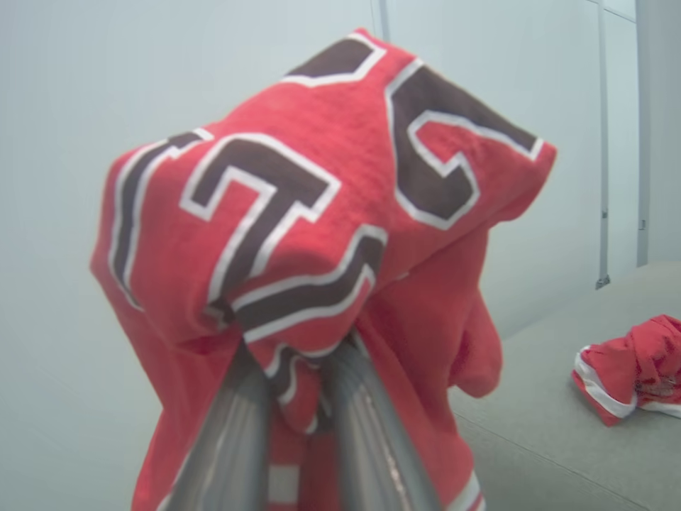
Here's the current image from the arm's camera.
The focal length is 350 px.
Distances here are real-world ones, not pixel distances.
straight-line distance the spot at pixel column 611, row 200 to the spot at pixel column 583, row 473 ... 126 cm.
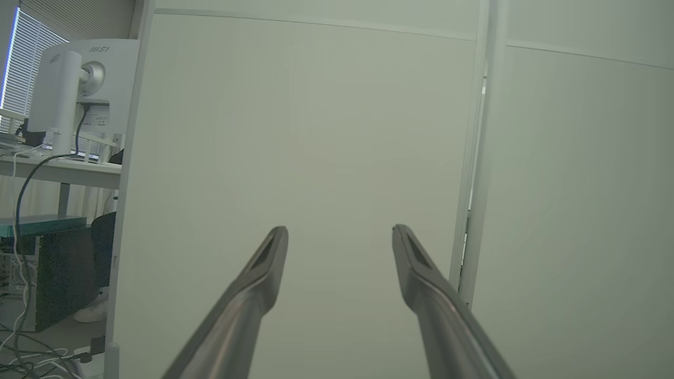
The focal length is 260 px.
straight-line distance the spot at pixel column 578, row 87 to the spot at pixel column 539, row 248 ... 43 cm.
